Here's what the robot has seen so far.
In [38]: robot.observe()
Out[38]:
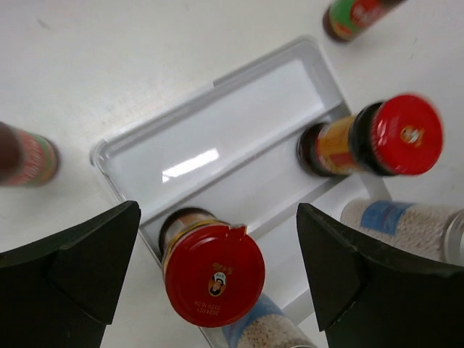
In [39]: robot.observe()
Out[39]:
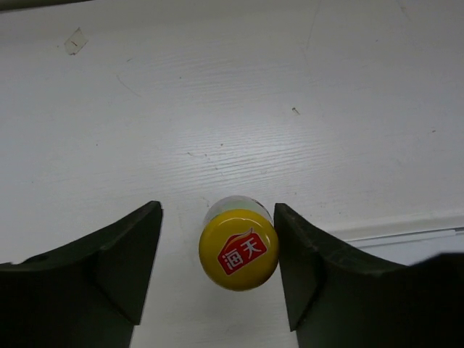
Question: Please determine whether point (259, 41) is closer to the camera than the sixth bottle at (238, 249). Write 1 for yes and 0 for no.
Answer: 0

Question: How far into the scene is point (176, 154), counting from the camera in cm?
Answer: Roughly 31.1 cm from the viewpoint.

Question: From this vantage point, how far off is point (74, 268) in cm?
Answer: I'd say 6.9 cm.

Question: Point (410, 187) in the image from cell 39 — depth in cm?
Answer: The depth is 29.9 cm.

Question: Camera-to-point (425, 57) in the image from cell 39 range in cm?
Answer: Maybe 31.6 cm.

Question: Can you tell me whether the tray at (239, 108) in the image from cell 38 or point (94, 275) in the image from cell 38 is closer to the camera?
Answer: Point (94, 275) in the image from cell 38 is the nearer one.

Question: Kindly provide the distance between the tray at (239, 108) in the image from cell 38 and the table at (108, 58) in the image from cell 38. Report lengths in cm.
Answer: approx 15.1 cm

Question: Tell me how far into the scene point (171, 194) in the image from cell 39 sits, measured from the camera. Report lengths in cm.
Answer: Close to 30.6 cm.

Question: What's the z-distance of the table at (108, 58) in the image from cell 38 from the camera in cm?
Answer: The camera is 30.2 cm from the table at (108, 58) in the image from cell 38.

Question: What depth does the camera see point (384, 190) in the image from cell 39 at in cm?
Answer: Depth: 30.0 cm.

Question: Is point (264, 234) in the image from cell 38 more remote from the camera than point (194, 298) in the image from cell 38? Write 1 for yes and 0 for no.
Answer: 1

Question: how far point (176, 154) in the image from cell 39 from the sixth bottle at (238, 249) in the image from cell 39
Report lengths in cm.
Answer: About 21.3 cm.

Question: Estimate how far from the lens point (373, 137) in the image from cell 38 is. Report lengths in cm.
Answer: It's about 22.0 cm away.

